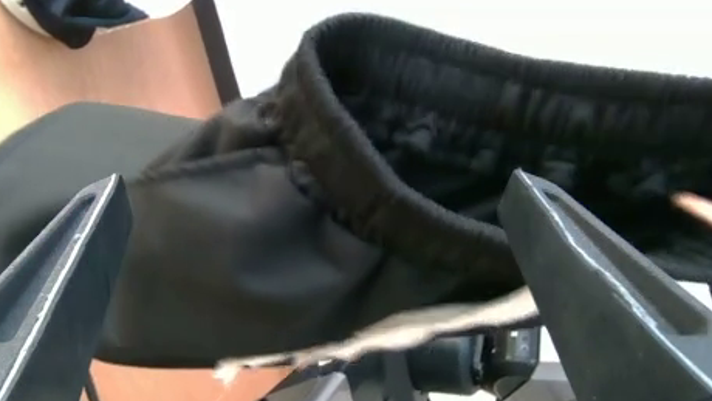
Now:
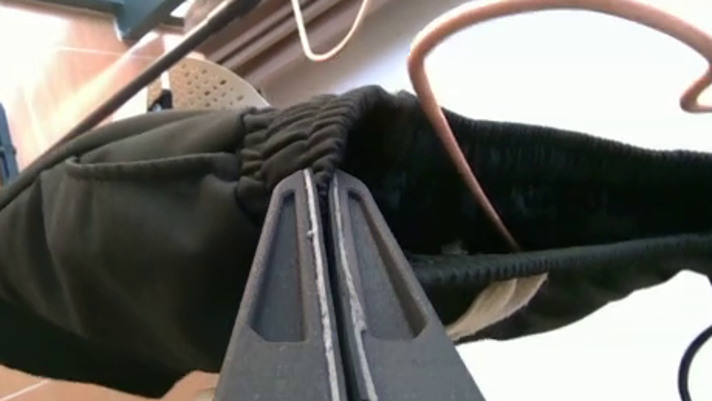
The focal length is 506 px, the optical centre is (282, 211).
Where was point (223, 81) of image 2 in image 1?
out of view
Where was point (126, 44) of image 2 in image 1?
out of view
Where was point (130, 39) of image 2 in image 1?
out of view
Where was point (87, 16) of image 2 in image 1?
out of view
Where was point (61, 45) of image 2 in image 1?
out of view
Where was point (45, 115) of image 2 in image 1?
out of view
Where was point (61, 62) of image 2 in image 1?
out of view
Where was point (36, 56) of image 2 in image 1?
out of view
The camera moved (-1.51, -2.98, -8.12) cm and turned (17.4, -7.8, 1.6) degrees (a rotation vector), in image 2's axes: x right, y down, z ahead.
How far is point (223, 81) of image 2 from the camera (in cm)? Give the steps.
In image 1: out of view, so can't triangulate
Depth ~ 135.8 cm
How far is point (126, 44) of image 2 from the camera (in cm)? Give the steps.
In image 1: out of view, so can't triangulate
Depth ~ 152.9 cm
